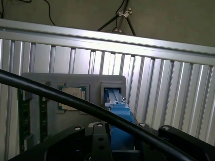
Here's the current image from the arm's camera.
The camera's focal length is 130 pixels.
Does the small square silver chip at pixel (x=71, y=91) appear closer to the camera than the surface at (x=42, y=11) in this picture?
yes
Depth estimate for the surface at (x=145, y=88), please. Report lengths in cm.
roughly 26.8 centimetres
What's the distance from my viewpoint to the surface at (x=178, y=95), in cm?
roughly 27.1 centimetres
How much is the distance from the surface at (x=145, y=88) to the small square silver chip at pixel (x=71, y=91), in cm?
roughly 14.5 centimetres
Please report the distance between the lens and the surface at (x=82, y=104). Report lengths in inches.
roughly 3.0 inches
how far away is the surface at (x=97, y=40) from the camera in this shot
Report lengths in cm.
roughly 26.0 centimetres
